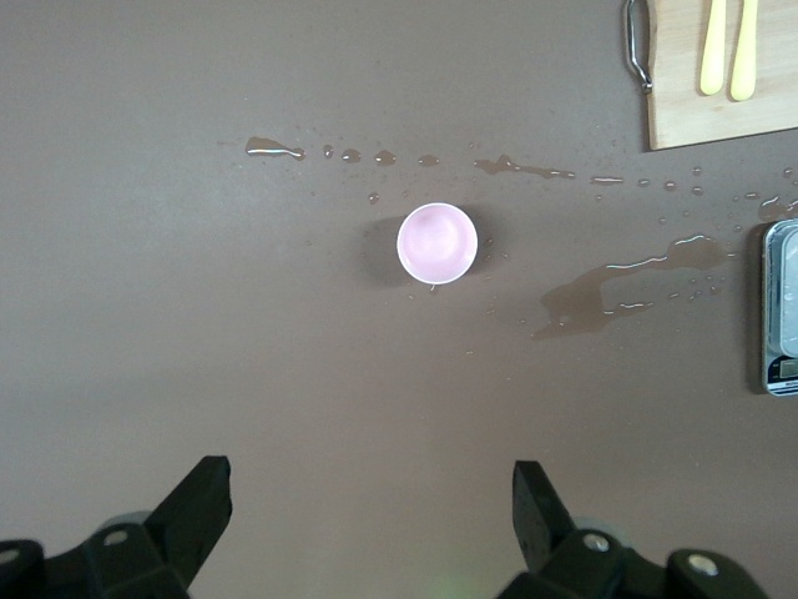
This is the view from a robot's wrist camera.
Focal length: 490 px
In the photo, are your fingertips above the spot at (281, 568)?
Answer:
yes
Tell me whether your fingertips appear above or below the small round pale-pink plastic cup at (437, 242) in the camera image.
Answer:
below
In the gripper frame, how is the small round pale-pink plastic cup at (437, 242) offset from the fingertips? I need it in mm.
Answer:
right by 47mm, then up by 98mm, then forward by 373mm
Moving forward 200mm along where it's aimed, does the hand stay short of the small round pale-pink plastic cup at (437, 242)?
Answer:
yes
